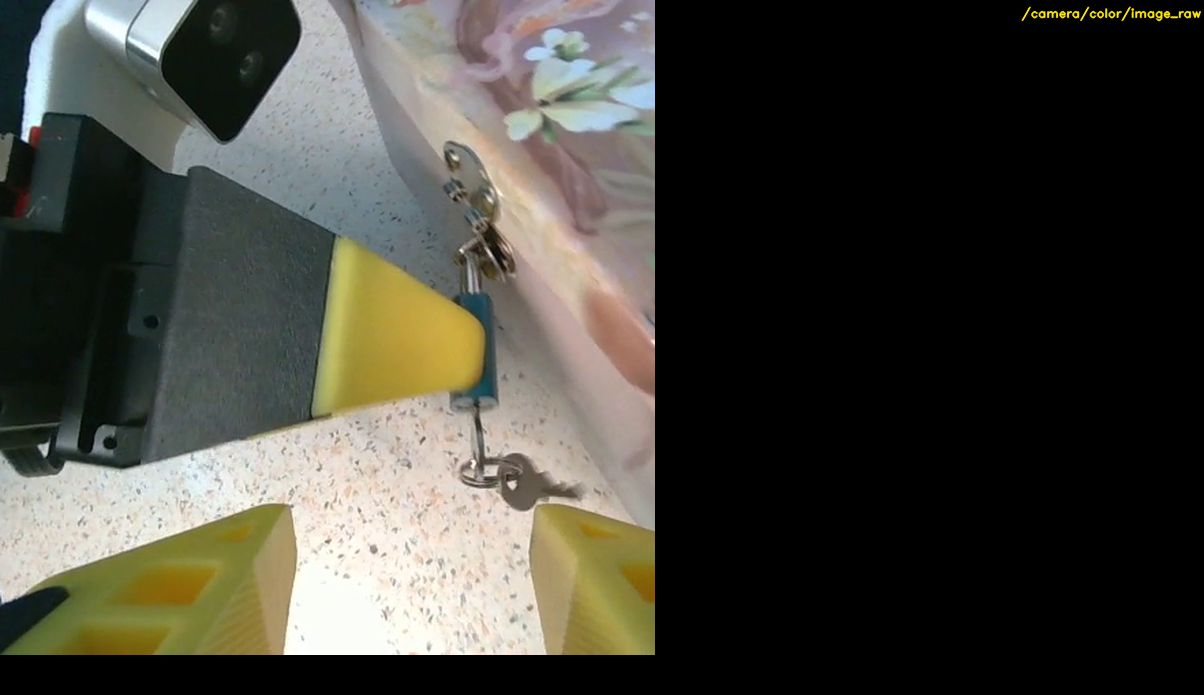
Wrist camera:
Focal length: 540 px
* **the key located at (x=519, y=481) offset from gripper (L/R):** right by 4.1 centimeters
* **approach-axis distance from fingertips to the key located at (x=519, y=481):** 8.8 centimeters
